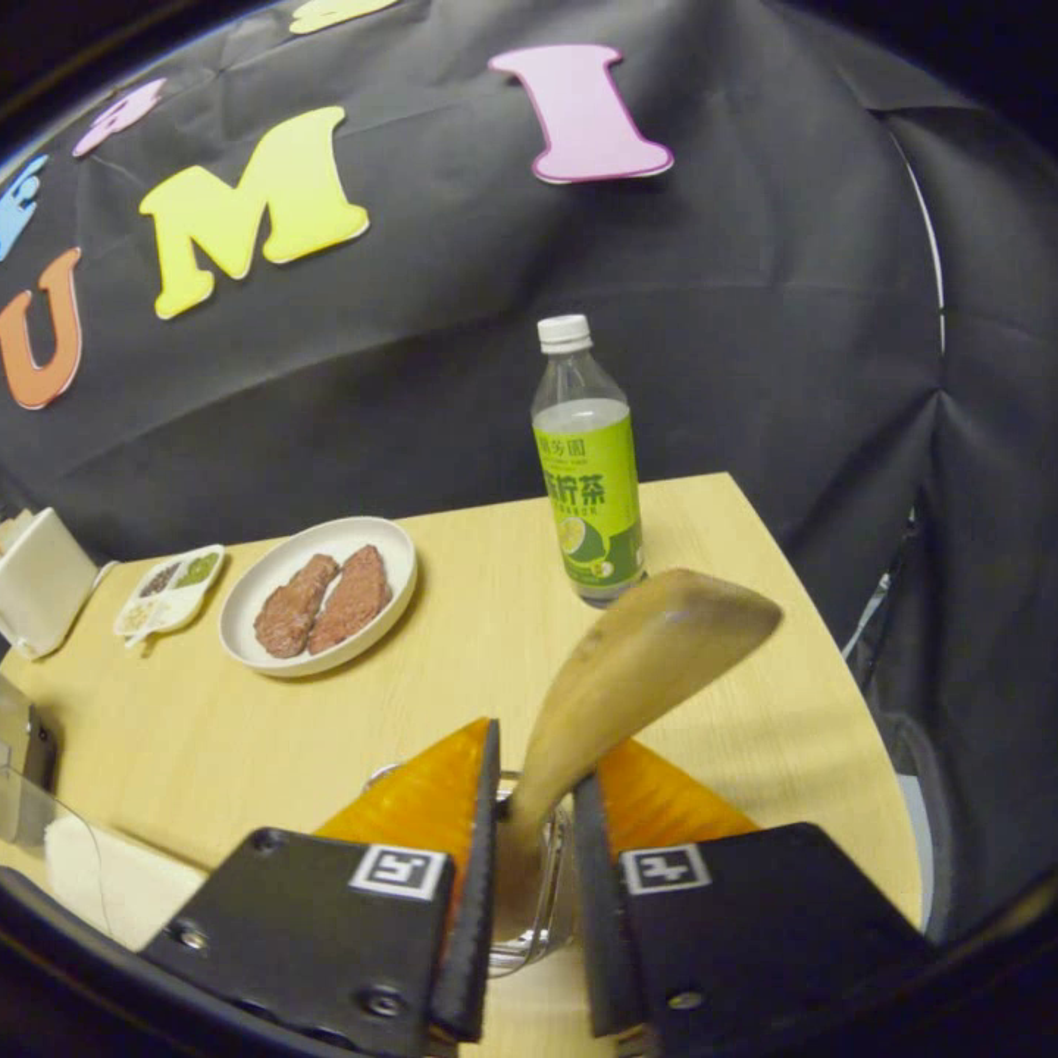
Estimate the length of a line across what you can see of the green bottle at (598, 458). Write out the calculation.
Real size ≈ 5.8 cm
Edges: (541, 465), (633, 455)
Size in the image = √((633 - 541)² + (465 - 455)²) = 93 px
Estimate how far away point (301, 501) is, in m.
0.65
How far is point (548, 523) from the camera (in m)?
0.45
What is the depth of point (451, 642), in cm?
34.1
